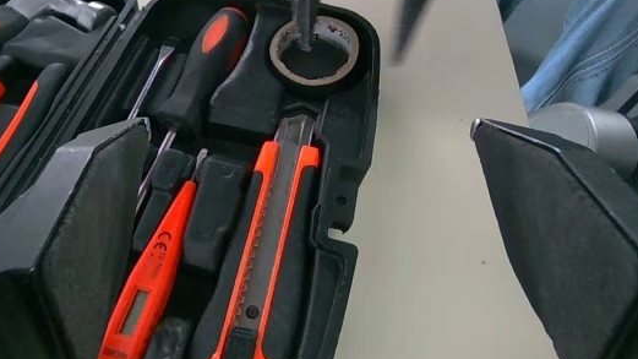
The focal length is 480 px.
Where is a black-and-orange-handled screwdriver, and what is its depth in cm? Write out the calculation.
Location: (218, 47)
Edges: (169, 98), (203, 117)
Apparent size = √((203 - 169)² + (117 - 98)²) = 39 px
True size ≈ 2.0 cm
Depth = focal length · true size / apparent size = 480 · 2.0 / 39 = 24.6 cm
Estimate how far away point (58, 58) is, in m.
0.265
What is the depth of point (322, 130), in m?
0.233
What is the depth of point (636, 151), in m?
0.367
